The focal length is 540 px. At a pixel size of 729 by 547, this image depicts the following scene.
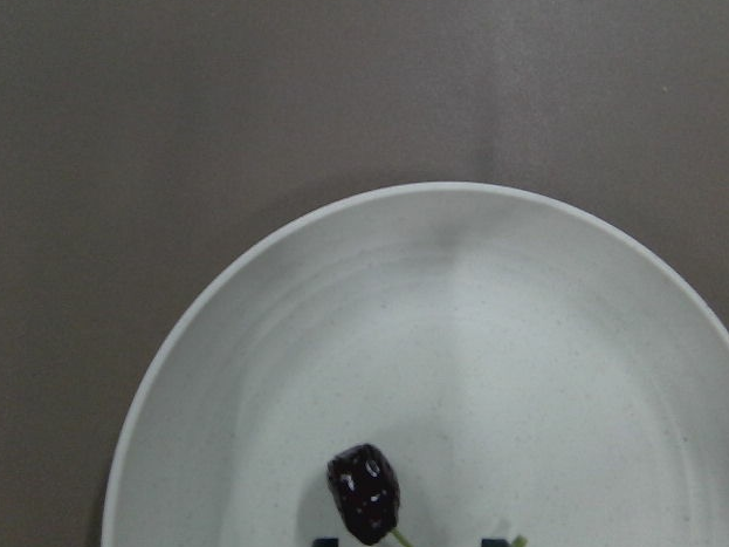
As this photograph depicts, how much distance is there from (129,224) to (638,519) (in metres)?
0.195

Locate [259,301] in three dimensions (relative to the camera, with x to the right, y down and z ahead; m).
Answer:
(-0.032, 0.009, 0.165)

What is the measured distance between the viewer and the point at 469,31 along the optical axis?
210mm

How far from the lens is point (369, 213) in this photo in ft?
0.550

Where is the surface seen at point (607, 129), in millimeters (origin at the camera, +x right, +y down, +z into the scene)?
(94, -55, 208)

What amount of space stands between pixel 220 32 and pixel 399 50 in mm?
67

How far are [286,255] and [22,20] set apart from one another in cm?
13.6

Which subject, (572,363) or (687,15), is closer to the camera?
(572,363)

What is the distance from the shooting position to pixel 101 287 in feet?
0.590

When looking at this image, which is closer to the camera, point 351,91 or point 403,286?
point 403,286

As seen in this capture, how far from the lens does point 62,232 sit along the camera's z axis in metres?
0.182

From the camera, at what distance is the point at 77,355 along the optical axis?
175 millimetres

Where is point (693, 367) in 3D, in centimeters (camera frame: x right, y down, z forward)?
(10.5, 3.0, 17.2)

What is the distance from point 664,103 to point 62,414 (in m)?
0.244

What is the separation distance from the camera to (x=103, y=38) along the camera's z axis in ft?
0.643

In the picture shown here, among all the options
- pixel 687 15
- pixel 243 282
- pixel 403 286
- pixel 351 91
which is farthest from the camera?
pixel 687 15

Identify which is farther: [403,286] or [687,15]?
[687,15]

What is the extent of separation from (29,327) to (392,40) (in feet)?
0.535

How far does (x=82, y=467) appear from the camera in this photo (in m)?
0.169

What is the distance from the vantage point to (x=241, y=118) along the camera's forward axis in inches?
7.68

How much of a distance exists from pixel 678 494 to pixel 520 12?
7.22 inches

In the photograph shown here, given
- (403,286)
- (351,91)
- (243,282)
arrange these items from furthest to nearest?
1. (351,91)
2. (403,286)
3. (243,282)

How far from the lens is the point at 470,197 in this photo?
16.9cm
